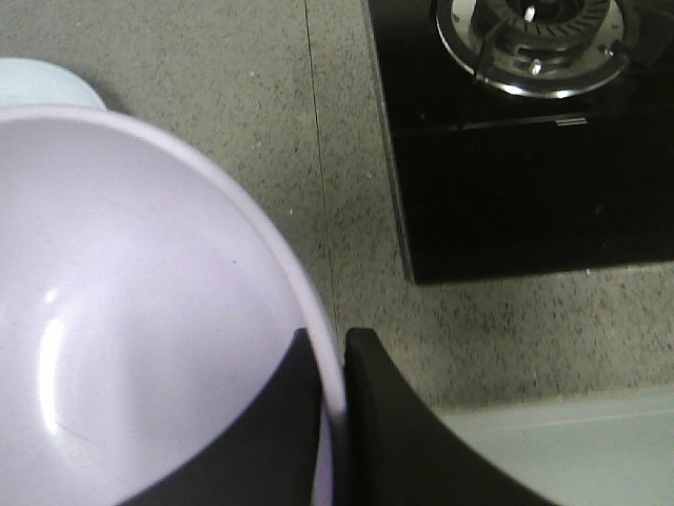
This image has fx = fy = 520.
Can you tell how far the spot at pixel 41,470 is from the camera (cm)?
About 15.2 cm
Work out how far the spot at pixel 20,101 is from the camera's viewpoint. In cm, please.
About 44.6 cm
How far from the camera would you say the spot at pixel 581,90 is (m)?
About 0.440 m
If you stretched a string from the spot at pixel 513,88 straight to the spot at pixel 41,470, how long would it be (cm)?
About 41.8 cm
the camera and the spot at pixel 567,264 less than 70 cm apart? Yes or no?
Yes
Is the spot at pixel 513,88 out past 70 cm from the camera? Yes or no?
No
